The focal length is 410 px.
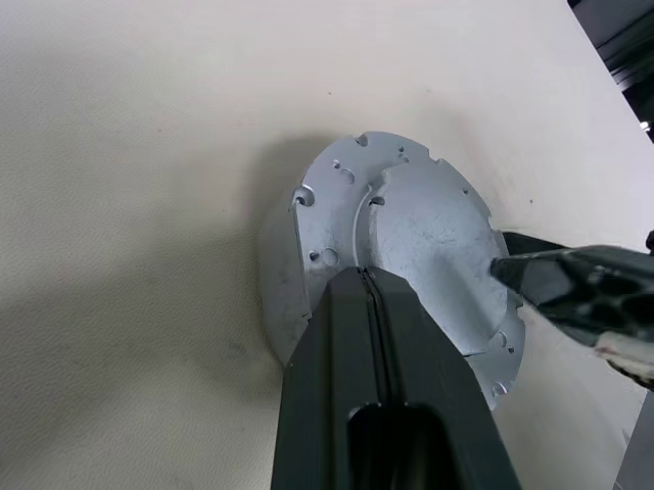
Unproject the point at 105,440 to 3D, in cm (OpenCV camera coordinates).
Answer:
(-5.3, 4.6, 9.5)

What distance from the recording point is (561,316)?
12.9cm

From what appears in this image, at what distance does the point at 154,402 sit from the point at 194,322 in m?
0.023

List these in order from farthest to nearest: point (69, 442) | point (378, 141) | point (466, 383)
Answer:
point (378, 141) > point (69, 442) > point (466, 383)

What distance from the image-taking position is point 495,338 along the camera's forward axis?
0.129 meters

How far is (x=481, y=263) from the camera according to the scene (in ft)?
0.452

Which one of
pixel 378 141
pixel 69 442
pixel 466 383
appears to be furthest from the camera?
pixel 378 141

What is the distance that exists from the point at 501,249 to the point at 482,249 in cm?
1.3

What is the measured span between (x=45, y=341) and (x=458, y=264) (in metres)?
0.116

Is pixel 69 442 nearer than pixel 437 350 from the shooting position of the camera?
No

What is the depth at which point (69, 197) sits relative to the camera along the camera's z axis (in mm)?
106

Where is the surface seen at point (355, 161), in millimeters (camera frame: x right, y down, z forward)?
(9, -26, 123)

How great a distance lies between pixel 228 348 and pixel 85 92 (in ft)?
0.283

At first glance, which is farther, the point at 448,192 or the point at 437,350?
the point at 448,192

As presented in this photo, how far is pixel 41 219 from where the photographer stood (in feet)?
0.330

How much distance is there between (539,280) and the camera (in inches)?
5.23

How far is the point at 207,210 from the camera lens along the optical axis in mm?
127

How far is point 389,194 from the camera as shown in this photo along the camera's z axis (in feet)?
0.401

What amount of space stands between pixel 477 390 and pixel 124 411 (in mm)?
84

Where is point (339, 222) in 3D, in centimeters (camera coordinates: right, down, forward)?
(0.3, -0.7, 11.1)

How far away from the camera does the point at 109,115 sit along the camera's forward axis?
11.9cm

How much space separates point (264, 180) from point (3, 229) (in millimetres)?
76
